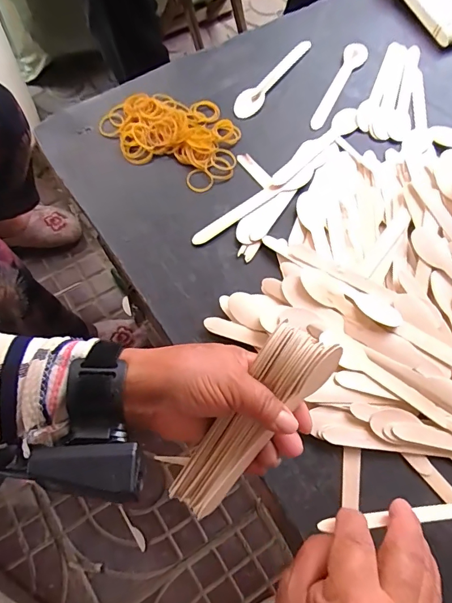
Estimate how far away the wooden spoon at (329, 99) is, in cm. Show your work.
Edges: (360, 43), (316, 130)
Real size across the line of sight ≈ 11.8 cm
Size in the image = √((360 - 316)² + (130 - 43)²) = 97 px
Focal length ≈ 420 px
Distance from the camera = focal length · real size / size in the image = 420 · 11.8 / 97 = 51.1 cm
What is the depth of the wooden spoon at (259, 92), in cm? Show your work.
Edges: (235, 116), (310, 41)
Real size across the line of sight ≈ 12.7 cm
Size in the image = √((310 - 235)² + (116 - 41)²) = 106 px
Distance from the camera = focal length · real size / size in the image = 420 · 12.7 / 106 = 50.3 cm
